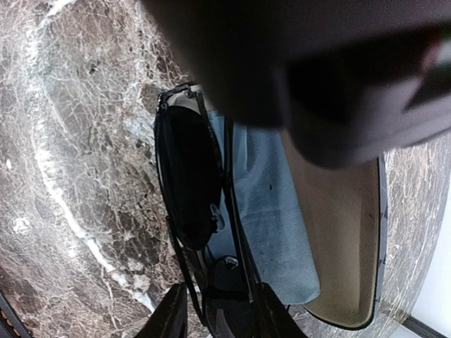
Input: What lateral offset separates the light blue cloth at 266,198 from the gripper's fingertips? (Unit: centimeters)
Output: I'd say 2.6 centimeters to the right.
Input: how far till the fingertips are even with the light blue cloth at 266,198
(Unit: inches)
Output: 1.9 inches along the approach axis.
